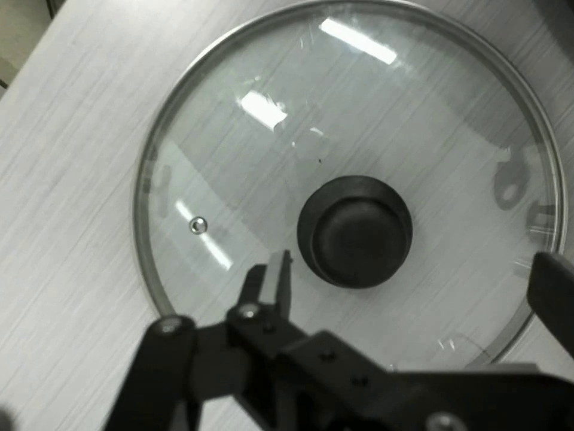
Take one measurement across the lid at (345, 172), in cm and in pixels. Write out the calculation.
True size: about 24.7 cm
Edges: (151, 130), (564, 221)
Size in pixels = sqrt((564 - 151)^2 + (221 - 130)^2) = 423 px
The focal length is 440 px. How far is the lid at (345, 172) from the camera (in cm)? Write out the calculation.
Distance from the camera = focal length * true size / size in pixels = 440 * 24.7 / 423 = 25.7 cm
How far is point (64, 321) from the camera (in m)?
0.268
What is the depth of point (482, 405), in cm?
8.7
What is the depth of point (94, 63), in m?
0.243
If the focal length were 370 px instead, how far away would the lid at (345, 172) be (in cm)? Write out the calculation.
Distance from the camera = focal length * true size / size in pixels = 370 * 24.7 / 423 = 21.6 cm
